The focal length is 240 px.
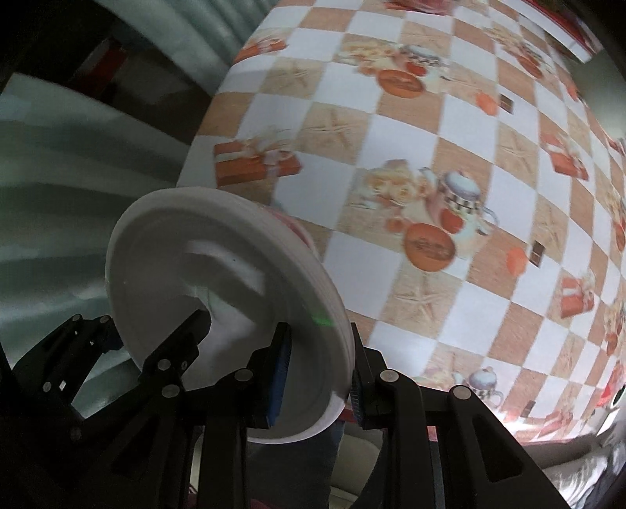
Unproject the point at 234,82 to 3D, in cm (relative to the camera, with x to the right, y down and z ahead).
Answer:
(-10.0, -22.8, 22.1)

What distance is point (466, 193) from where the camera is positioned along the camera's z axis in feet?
0.629

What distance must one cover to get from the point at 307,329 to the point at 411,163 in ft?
0.587

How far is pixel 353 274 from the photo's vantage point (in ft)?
0.717

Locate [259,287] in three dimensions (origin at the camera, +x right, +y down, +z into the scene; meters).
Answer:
(-0.030, 0.011, 0.127)

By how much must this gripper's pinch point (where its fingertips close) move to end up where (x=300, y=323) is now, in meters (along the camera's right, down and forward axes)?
(-0.009, -0.008, -0.009)

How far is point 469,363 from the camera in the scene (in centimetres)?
20.2

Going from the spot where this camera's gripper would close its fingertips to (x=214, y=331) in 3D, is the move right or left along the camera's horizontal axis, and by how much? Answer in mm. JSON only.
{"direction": "left", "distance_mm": 65}

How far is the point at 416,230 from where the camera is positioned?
0.671 feet

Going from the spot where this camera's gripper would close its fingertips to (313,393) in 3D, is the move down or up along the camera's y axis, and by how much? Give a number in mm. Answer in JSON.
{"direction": "down", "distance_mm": 22}

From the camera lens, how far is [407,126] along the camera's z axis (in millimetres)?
196

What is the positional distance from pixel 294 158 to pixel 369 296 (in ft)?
0.491

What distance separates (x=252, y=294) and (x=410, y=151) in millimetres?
189

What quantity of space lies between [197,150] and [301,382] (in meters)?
0.264

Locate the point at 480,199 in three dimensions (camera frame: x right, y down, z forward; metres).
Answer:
(0.161, -0.066, 0.189)

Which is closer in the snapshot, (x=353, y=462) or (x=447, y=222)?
(x=447, y=222)

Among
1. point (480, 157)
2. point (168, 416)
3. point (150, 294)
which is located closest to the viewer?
point (168, 416)

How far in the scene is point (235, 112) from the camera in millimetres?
224

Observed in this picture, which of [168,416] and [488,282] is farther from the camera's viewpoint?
[488,282]

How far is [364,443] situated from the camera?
0.658 m

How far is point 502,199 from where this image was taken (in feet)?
0.602

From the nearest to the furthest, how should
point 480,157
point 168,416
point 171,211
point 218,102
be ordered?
point 168,416, point 171,211, point 480,157, point 218,102

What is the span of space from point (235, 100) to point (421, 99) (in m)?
0.208

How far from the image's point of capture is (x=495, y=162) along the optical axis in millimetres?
181

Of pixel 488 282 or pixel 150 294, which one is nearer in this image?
pixel 150 294

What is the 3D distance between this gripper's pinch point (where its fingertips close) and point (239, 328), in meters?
0.048

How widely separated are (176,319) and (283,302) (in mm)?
75
